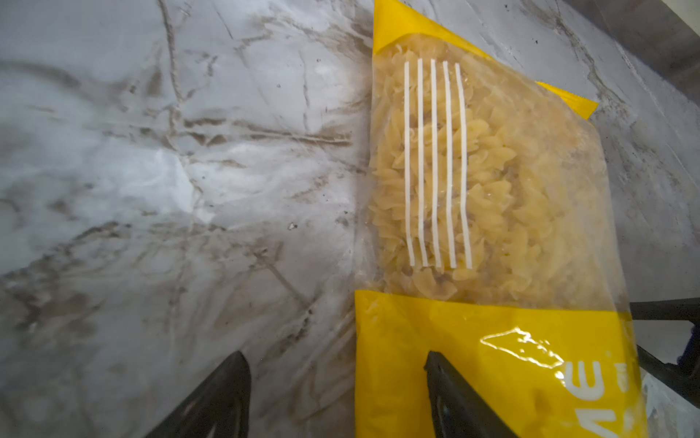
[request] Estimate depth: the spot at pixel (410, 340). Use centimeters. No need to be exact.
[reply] About 10 centimeters from the camera.
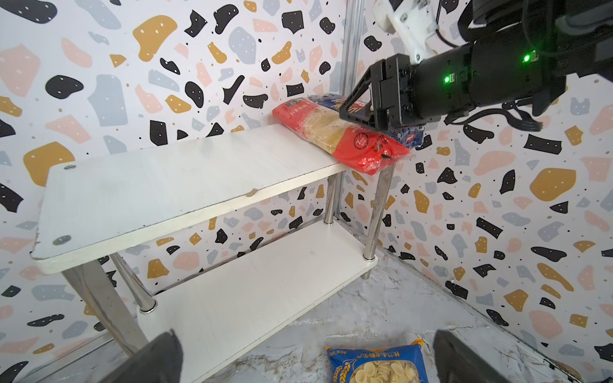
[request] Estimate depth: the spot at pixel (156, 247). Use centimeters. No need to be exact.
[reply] About 52 centimeters from the camera.
